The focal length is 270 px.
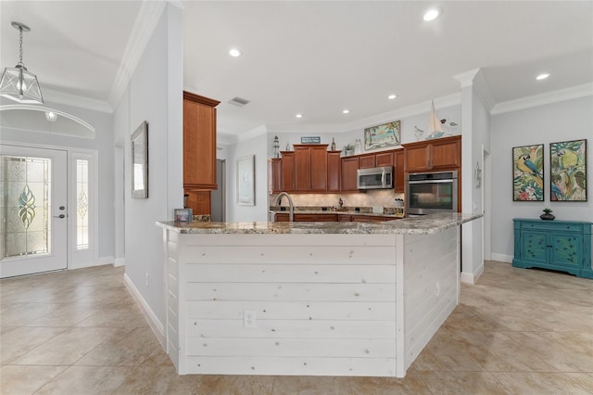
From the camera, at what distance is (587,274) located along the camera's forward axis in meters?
3.87

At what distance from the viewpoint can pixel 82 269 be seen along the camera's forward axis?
448cm

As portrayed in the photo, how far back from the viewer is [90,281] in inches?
151

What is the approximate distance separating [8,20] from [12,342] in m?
2.92

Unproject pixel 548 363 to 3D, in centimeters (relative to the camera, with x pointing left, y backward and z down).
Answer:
(-184, -195, 121)

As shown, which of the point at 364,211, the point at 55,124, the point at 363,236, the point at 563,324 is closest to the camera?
the point at 363,236

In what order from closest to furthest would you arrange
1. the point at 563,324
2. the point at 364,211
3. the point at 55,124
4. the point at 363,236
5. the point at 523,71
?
the point at 363,236 < the point at 563,324 < the point at 523,71 < the point at 55,124 < the point at 364,211

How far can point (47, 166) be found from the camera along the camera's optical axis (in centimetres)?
429

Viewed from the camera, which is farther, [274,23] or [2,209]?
[2,209]

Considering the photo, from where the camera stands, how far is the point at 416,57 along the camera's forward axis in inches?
125

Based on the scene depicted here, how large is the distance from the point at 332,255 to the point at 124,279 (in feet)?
11.1

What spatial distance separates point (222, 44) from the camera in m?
2.87

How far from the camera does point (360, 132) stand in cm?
598

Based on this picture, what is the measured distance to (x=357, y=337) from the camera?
1.74 metres

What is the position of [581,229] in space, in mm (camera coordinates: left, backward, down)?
(-4176, -3900, 469)

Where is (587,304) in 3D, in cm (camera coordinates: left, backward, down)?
(-325, -297, 119)

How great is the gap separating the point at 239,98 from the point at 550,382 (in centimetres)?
482

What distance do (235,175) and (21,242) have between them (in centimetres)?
432

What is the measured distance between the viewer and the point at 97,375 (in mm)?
1815

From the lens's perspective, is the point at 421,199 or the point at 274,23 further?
the point at 421,199

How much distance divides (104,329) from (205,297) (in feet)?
4.85

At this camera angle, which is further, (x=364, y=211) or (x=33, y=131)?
(x=364, y=211)

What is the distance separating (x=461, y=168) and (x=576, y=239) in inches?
80.6
